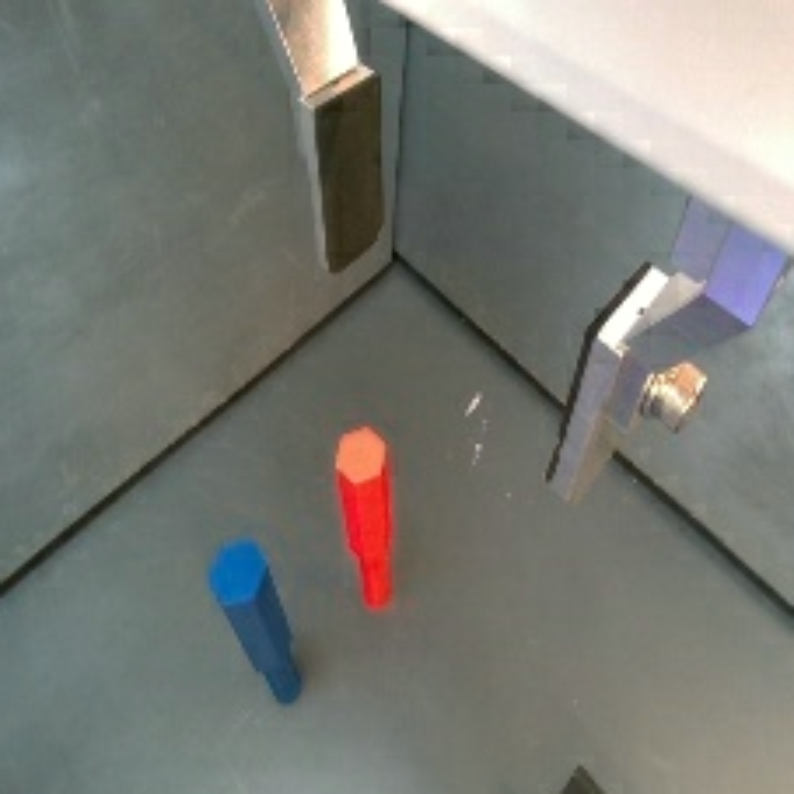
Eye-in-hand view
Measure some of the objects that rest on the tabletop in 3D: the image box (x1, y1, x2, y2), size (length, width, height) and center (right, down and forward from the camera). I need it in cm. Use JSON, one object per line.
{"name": "red hexagonal peg", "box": [336, 427, 392, 609], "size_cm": [2.2, 2.1, 10.0], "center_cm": [-1.4, 5.9, 26.9]}

